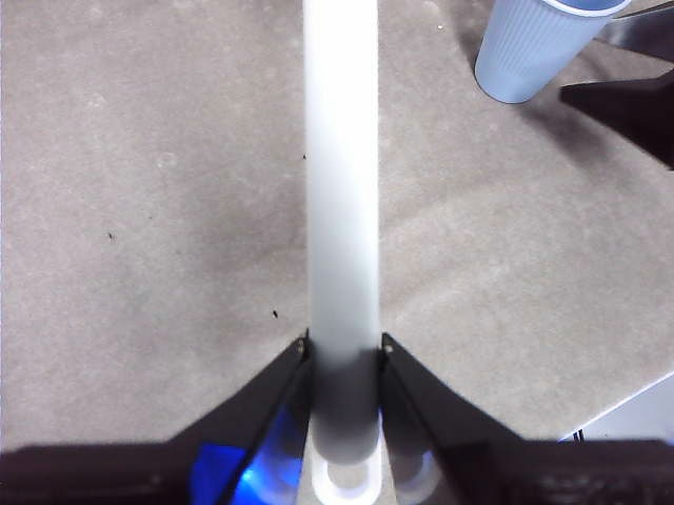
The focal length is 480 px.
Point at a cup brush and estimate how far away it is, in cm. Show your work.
Pixel: (339, 179)
Edge pixels: (307, 252), (378, 252)
Apparent size = 378 - 307 = 71 px
Actual size: about 1.7 cm
Depth = focal length * actual size / apparent size = 480 * 1.7 / 71 = 11.5 cm
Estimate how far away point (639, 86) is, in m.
0.297
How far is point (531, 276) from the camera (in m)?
0.343
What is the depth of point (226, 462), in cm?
6.7
